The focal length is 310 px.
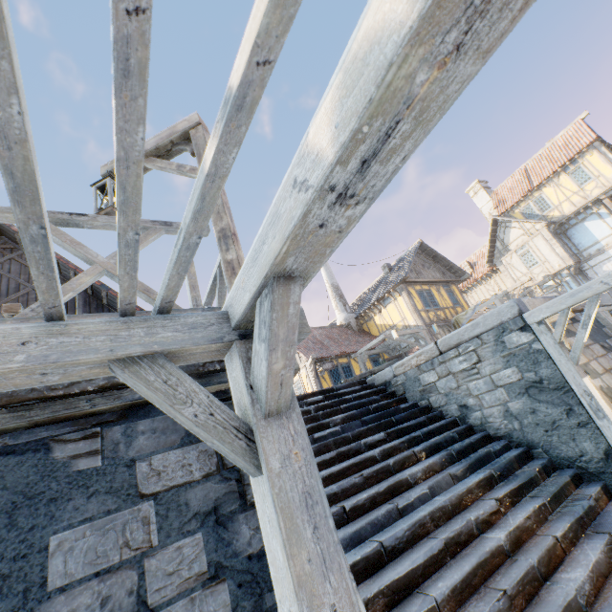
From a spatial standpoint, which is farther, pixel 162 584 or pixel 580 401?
pixel 580 401

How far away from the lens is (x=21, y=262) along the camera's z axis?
7461 millimetres

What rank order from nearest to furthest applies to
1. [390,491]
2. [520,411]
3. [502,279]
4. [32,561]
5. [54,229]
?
[32,561], [54,229], [390,491], [520,411], [502,279]

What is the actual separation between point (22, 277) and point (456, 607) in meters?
9.94

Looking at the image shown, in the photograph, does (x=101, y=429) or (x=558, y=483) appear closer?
(x=101, y=429)

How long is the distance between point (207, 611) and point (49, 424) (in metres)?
1.39

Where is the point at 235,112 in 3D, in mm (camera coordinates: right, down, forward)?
(-183, -506, 799)

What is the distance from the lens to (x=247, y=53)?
2.31ft

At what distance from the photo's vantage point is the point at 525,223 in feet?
73.7

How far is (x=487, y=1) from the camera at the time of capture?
64 centimetres

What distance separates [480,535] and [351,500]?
148 cm

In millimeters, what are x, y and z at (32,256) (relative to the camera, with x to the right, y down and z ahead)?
(-893, -160, 997)

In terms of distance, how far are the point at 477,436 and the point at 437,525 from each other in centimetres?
228

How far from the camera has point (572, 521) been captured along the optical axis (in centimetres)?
357

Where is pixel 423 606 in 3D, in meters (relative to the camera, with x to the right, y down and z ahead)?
(1.00, 2.58, 2.62)

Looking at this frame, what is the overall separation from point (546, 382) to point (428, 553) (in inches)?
128

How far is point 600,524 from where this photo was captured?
3.61 metres

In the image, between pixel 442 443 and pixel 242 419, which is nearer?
pixel 242 419

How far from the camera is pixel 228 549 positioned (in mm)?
1798

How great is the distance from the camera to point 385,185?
104cm

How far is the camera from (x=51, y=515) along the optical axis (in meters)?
1.61

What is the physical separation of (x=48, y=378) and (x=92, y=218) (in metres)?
1.69

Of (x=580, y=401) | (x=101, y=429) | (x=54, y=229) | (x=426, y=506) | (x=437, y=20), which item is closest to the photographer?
(x=437, y=20)
